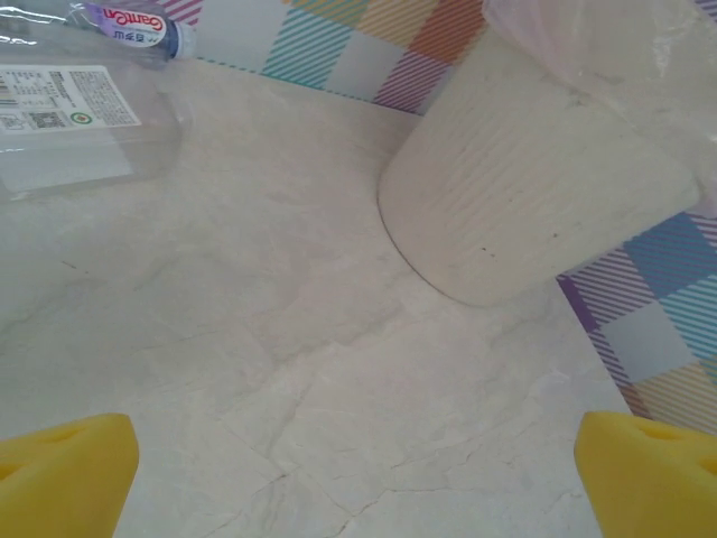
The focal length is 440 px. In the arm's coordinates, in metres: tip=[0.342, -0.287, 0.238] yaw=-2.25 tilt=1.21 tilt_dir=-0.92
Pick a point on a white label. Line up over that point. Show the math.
White label: at (67, 123)
Where the gripper would land: below the picture
Offset right in the picture ≈ -0.122 m
Offset up in the picture ≈ 0.224 m
Picture right, in the arm's axes = (cos(yaw), sin(yaw)) = (cos(-2.25), sin(-2.25)) = (-0.628, -0.778)
Picture up, in the arm's axes = (-sin(yaw), cos(yaw)) = (0.778, -0.628)
Move = offset right × picture right + offset up × picture up = -0.122 × (-0.628, -0.778) + 0.224 × (0.778, -0.628) = (0.251, -0.046) m
New position = tip + move = (0.342, -0.287) + (0.251, -0.046) = (0.593, -0.333) m
Distance to move = √(0.251² + (-0.046)²) = 0.255 m
Lined up before moving (within 0.02 m)? 0.255 ≥ 0.02, so no
